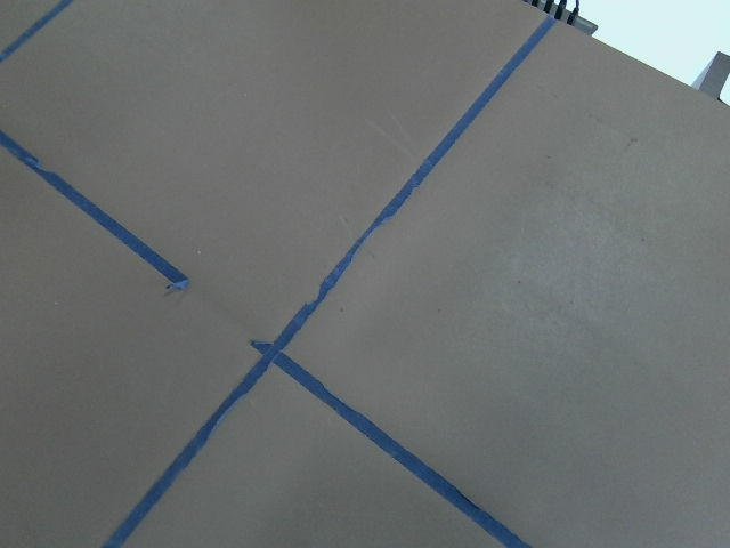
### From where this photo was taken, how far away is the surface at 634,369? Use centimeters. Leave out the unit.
38.0

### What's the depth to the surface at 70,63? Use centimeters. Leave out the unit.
49.6

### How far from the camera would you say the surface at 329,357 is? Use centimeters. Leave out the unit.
38.9

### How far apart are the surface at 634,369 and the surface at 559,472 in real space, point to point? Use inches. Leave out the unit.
3.7

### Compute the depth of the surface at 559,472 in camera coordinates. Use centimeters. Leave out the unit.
35.7

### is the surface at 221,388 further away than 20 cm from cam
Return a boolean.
True

